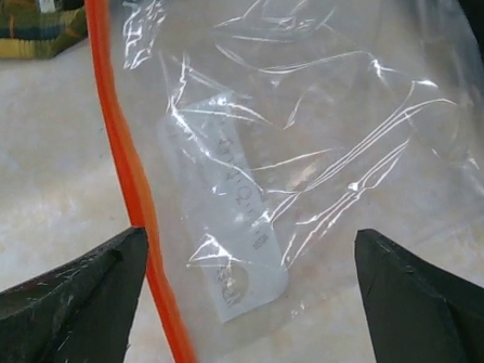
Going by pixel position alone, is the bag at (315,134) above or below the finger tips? above
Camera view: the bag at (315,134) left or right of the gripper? right
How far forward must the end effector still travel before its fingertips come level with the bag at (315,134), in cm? 16.2 cm
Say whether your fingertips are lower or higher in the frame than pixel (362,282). higher
